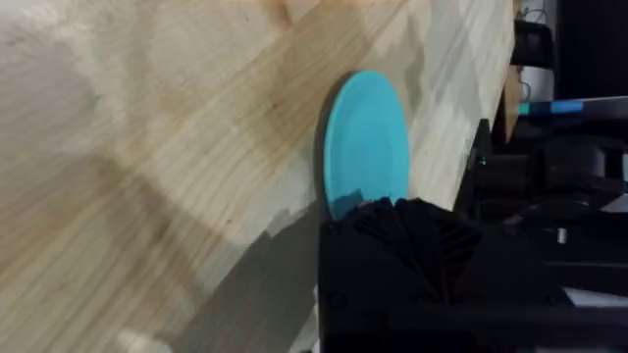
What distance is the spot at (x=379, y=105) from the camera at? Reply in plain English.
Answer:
From the lens, the spot at (x=379, y=105) is about 238 mm away.
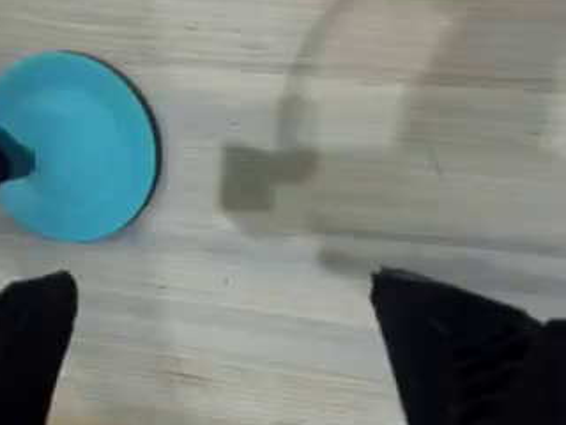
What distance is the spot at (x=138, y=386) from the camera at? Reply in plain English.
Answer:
From the lens, the spot at (x=138, y=386) is about 429 mm away.
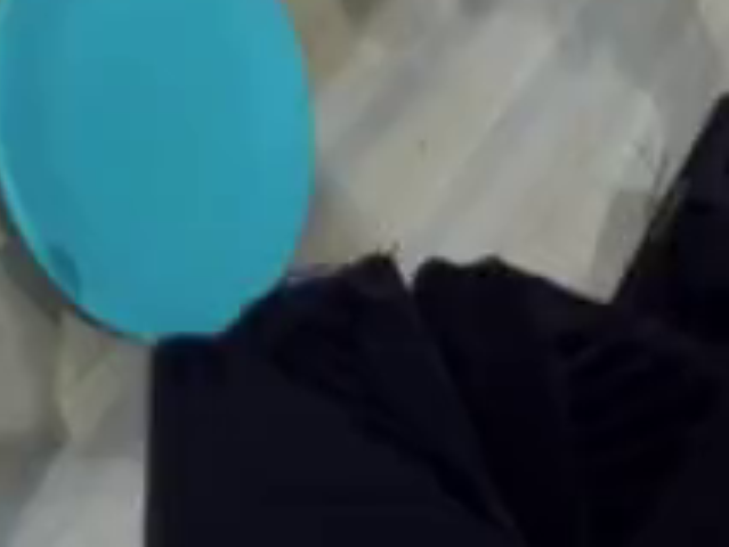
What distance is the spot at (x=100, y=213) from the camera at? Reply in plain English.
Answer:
From the lens, the spot at (x=100, y=213) is about 291 mm away.
